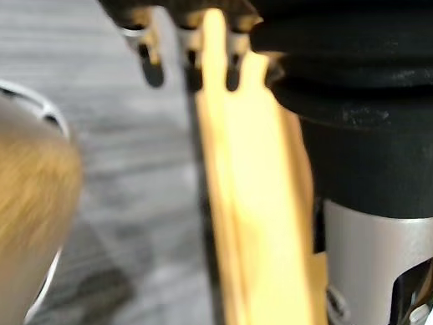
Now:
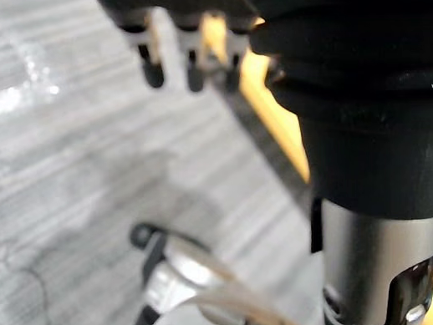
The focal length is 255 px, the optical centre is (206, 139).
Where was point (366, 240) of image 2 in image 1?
on the gripper
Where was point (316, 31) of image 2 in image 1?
on the gripper
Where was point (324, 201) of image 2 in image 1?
on the gripper
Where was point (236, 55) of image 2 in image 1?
on the gripper
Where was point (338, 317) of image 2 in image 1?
on the gripper
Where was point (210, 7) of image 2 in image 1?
on the gripper
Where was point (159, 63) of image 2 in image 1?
on the gripper
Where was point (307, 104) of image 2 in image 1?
on the gripper
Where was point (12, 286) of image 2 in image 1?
out of view
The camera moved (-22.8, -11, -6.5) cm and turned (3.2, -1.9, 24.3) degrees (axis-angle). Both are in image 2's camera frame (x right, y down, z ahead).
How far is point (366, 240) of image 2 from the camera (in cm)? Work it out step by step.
In image 1: it moves with the camera, so can't triangulate
Depth: about 6.6 cm
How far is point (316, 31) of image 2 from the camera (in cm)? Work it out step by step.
In image 1: it moves with the camera, so can't triangulate
Depth: about 5.5 cm
